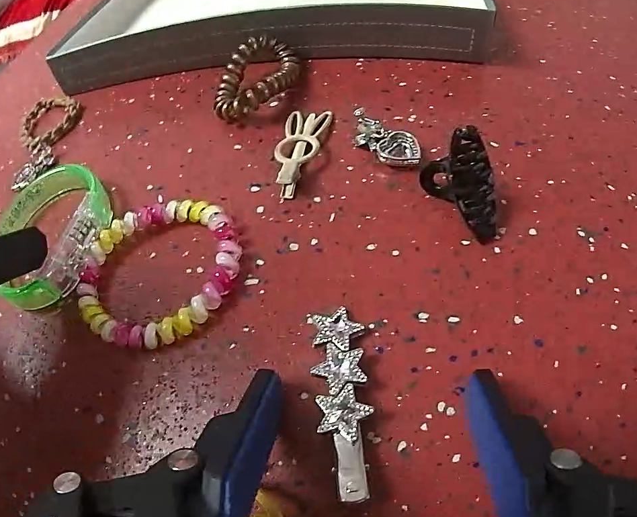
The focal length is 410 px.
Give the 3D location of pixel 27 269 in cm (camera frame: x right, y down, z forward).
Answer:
(-12.2, 0.3, 14.1)

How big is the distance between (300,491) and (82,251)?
126mm

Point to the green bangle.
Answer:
(48, 201)

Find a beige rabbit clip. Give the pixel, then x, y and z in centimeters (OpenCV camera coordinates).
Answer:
[300,148], at (-0.9, -4.8, 17.6)

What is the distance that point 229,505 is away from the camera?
0.07m

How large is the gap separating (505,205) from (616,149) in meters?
0.09

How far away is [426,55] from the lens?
0.21 metres

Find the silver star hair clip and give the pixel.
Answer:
[340, 376]

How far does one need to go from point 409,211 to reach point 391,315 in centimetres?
4.5

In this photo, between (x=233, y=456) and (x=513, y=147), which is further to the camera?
(x=513, y=147)

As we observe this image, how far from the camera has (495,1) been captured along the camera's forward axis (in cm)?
25.9

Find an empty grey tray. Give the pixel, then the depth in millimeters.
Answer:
(279, 29), 204 millimeters

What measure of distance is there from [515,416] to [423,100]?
0.16 metres

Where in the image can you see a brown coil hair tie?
[259, 80]

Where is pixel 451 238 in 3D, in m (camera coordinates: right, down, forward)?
(0.050, -0.008, 0.150)

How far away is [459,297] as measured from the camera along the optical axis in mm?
137

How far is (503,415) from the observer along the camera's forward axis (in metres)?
0.09

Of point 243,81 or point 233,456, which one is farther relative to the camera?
point 243,81

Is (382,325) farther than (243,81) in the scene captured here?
No

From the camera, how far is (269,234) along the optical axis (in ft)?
0.52

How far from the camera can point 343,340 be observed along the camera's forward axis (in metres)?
0.13

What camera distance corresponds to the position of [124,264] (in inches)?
6.32
